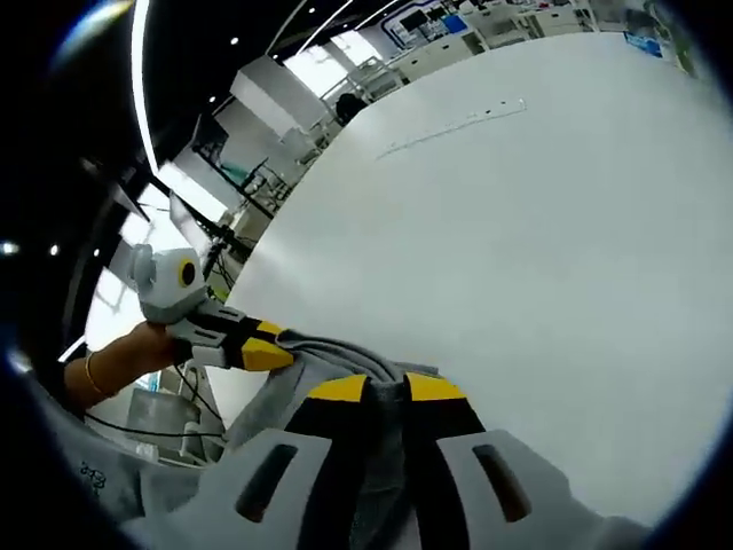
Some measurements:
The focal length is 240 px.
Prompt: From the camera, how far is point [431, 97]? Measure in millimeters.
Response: 482 mm

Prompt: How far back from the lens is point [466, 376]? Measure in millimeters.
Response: 137 mm

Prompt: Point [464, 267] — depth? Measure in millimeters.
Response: 185 mm

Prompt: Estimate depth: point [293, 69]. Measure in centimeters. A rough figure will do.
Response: 369 cm

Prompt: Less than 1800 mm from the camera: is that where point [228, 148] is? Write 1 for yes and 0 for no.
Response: 0

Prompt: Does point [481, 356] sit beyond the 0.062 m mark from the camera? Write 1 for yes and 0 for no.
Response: 1

